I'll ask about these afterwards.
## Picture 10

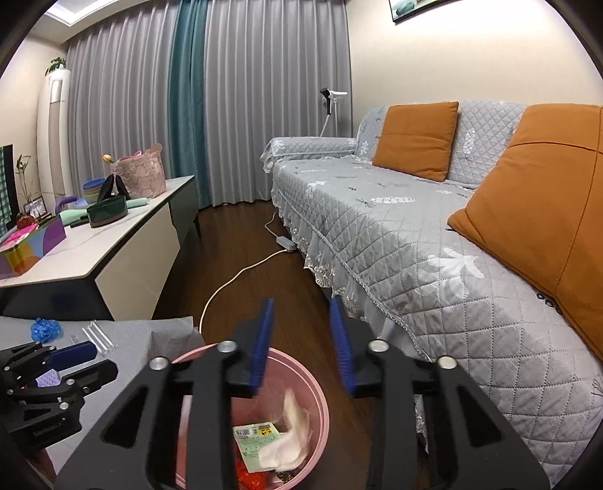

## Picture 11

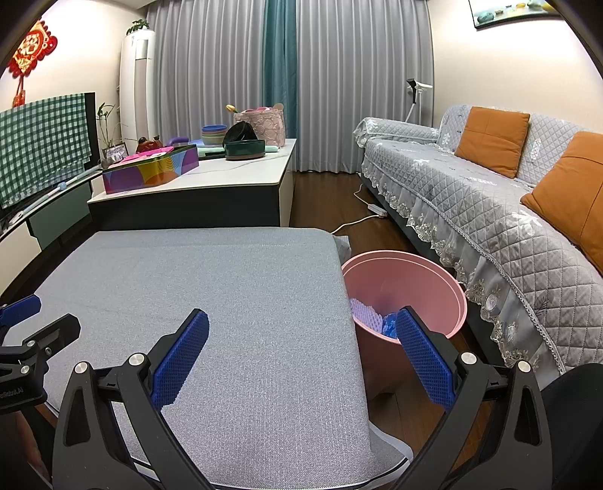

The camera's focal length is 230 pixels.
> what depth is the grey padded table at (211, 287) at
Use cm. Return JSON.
{"value_cm": 32.9}
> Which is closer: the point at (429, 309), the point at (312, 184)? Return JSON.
{"value": "point at (429, 309)"}
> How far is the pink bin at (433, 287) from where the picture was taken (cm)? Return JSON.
{"value_cm": 42.5}
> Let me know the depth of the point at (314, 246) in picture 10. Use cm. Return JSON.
{"value_cm": 74.7}
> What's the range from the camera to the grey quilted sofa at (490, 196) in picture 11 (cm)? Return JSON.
{"value_cm": 43.9}
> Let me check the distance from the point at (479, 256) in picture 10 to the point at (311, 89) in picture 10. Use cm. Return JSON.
{"value_cm": 217.9}
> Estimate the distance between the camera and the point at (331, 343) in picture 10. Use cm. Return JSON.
{"value_cm": 65.8}
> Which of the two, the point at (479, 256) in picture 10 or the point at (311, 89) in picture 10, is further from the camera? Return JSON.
{"value": "point at (311, 89) in picture 10"}
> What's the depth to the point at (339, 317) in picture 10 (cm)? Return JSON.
{"value_cm": 10.0}
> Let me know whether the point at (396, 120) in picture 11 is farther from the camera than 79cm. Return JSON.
{"value": true}
